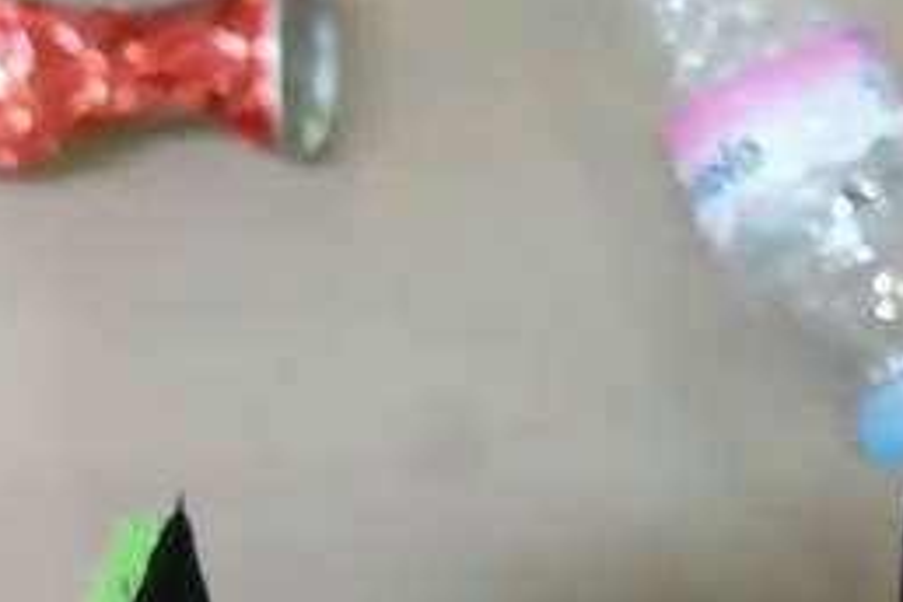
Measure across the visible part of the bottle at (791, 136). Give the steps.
Actual size ≈ 5.6 cm
Edge pixels: (685, 195), (894, 81)
Size in the image = √((894 − 685)² + (195 − 81)²) = 238 px
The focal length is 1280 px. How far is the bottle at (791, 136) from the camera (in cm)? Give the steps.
Distance from the camera = focal length × actual size ÷ size in the image = 1280 × 5.6 ÷ 238 = 30.1 cm
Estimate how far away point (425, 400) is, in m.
0.33
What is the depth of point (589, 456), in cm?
32.5
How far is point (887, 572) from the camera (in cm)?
30.8
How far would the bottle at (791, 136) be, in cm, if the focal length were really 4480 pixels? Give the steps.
Distance from the camera = focal length × actual size ÷ size in the image = 4480 × 5.6 ÷ 238 = 105.4 cm
